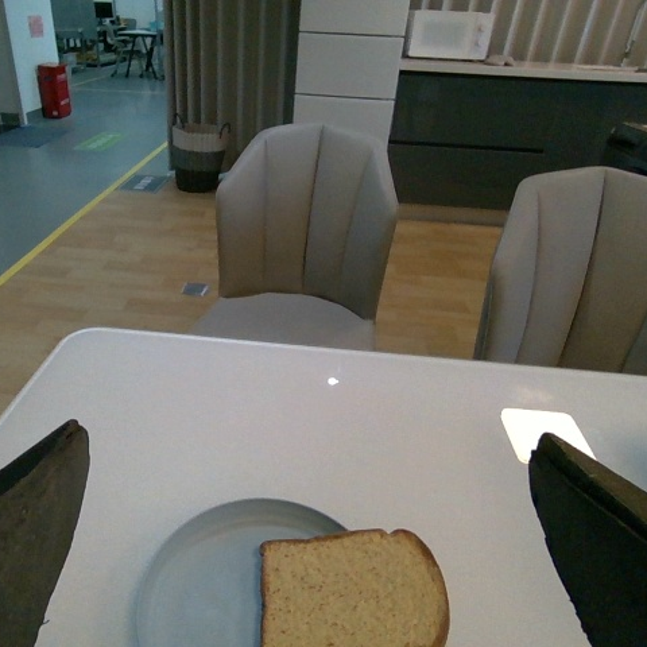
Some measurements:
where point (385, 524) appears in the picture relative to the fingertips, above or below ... below
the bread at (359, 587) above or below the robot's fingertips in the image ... below
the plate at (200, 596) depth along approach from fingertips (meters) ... 0.19
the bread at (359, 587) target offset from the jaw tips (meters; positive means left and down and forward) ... -0.07, +0.31, +0.18
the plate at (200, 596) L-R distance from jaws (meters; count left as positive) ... +0.06
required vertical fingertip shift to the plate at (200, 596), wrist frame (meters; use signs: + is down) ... +0.34
